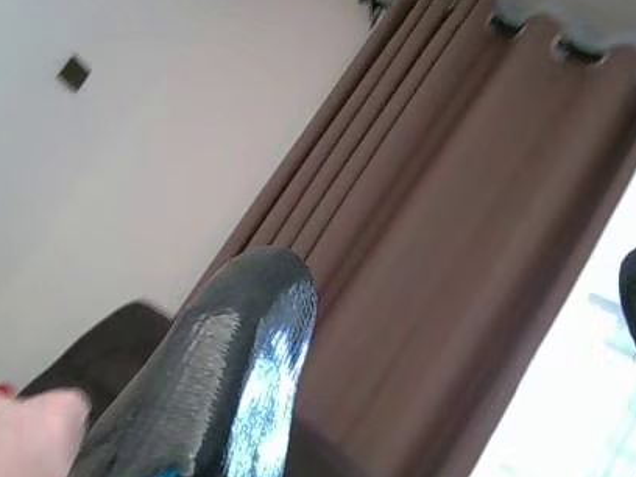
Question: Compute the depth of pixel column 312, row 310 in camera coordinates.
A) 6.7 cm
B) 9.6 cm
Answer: B

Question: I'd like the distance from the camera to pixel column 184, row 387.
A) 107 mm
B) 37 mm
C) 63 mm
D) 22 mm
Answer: C

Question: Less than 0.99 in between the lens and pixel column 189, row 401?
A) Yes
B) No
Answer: B

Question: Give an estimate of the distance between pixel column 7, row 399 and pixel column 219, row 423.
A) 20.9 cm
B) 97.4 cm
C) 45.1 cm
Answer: B

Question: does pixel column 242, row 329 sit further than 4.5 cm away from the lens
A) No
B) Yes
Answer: B

